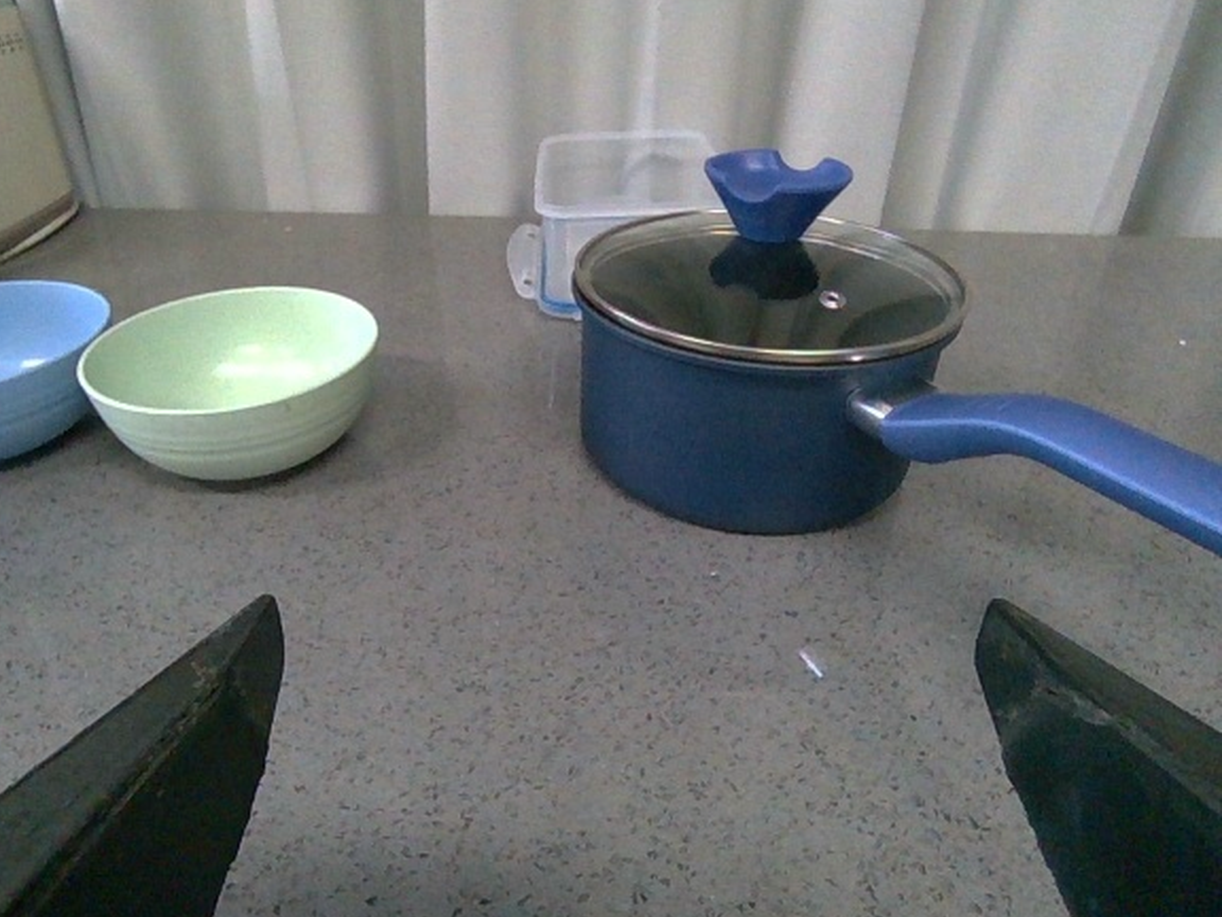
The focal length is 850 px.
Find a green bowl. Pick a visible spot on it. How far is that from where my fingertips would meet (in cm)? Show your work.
Where the fingertips would meet: pixel (610, 620), depth ~ 10.0 cm
Green bowl: pixel (234, 383), depth ~ 45.1 cm
Ahead = object depth - fingertip depth = 45.1 - 10.0 = 35.1 cm
Right of the fingertips ~ -17.4 cm
Down from the fingertips ~ -4.8 cm
Distance = sqrt(ahead**2 + right**2 + down**2) = sqrt(35.1**2 + (-17.4)**2 + (-4.8)**2) = 39.5 cm
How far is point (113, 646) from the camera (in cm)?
30.7
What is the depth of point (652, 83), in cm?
67.6
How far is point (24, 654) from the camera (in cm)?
30.3
